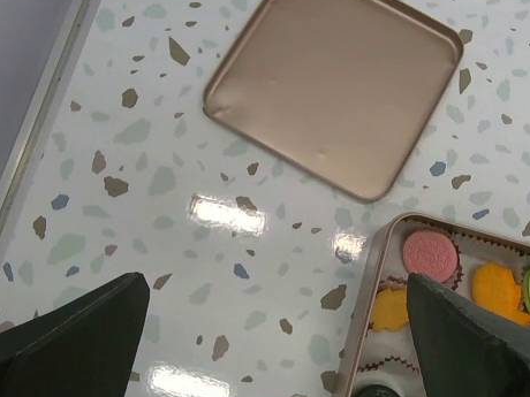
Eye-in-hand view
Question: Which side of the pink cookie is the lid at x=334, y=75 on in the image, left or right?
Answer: Left

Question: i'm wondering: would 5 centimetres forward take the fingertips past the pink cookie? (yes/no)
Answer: No

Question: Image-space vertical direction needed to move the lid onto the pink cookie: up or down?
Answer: Down

